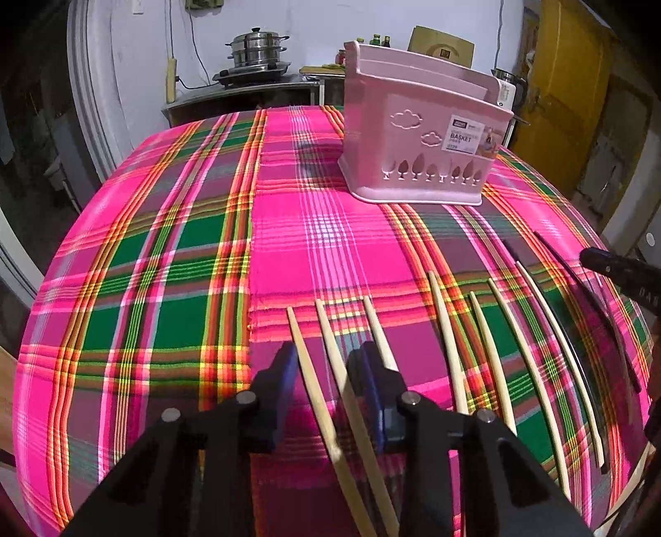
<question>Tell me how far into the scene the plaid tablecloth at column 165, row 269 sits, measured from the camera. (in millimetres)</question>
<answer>approx. 158mm</answer>
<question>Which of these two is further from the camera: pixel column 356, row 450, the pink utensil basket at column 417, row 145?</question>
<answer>the pink utensil basket at column 417, row 145</answer>
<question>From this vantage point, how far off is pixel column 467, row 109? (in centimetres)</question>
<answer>approx. 14.4cm</answer>
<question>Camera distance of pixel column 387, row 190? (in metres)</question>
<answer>approx. 0.208m</answer>
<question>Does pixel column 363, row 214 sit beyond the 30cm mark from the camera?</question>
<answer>no</answer>
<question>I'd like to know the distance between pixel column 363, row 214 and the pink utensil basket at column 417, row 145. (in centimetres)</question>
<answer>approx. 7.6cm</answer>
